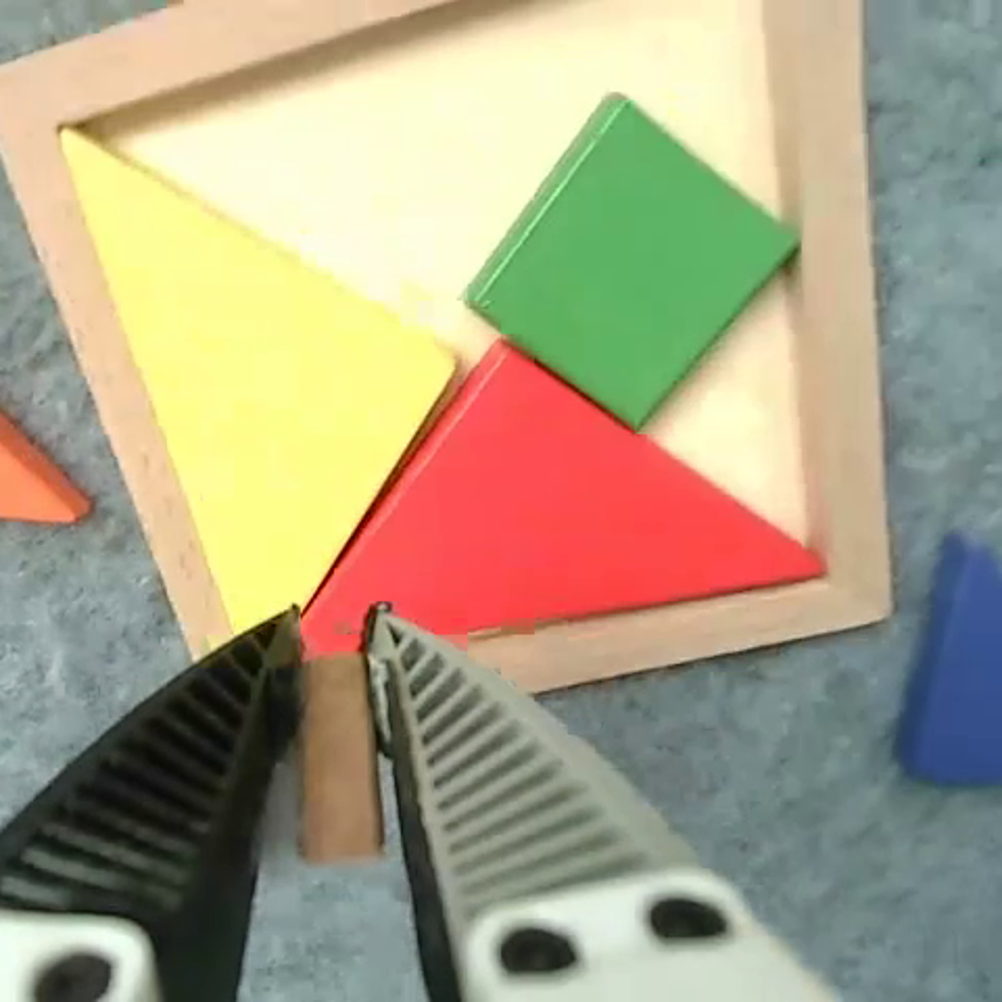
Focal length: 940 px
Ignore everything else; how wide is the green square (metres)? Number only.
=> 0.035
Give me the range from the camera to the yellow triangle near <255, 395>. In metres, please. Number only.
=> 0.148
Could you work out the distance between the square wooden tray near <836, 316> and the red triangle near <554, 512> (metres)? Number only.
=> 0.051
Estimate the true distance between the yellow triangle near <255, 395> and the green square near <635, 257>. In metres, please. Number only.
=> 0.061
